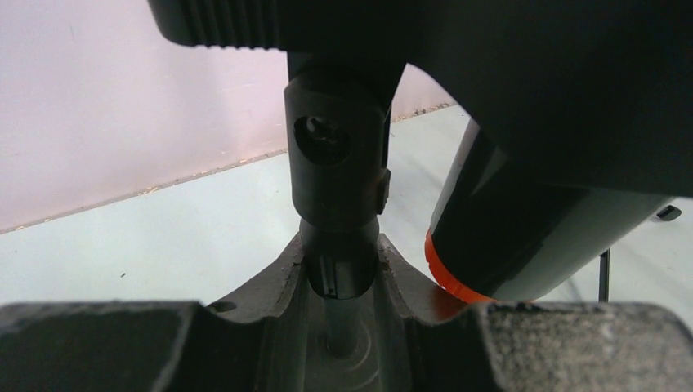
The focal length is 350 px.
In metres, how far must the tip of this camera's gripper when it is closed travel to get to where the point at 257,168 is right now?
0.30

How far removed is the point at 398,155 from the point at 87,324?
1.400 feet

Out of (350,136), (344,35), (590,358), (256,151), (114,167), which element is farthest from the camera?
(256,151)

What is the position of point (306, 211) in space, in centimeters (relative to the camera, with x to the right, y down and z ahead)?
(-1.2, 0.4, 9.7)

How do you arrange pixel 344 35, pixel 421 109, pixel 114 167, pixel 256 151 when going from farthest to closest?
1. pixel 421 109
2. pixel 256 151
3. pixel 114 167
4. pixel 344 35

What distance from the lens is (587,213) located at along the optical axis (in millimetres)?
76

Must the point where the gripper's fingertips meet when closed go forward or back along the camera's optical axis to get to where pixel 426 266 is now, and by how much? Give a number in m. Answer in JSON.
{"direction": "forward", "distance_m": 0.169}

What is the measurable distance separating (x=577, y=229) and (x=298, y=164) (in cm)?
6.7

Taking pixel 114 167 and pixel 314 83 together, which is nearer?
pixel 314 83

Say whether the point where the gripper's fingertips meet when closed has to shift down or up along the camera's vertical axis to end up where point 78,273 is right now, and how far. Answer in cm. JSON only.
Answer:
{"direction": "down", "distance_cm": 4.9}

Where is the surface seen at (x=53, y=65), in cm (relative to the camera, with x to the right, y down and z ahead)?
(-25.5, -11.3, 30.0)

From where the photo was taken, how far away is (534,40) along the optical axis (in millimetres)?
49

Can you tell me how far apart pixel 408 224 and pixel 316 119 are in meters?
0.29

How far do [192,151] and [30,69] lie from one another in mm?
153

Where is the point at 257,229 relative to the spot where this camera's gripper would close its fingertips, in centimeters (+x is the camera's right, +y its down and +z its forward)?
(-8.9, 1.3, 20.0)

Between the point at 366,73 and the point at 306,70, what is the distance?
13mm

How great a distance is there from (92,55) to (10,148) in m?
0.12

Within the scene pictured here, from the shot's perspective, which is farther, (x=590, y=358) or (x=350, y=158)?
(x=350, y=158)

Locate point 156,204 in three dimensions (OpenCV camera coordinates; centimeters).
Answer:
(-20.5, 0.9, 37.3)

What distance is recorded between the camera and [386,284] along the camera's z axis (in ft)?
0.30

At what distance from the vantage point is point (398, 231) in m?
0.35

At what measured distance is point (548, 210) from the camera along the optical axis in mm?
78

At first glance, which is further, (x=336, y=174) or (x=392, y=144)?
(x=392, y=144)

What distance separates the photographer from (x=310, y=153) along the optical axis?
0.269ft

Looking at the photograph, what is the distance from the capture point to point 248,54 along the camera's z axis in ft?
1.23

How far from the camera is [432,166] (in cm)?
43.1

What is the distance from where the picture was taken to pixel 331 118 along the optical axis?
0.245 feet
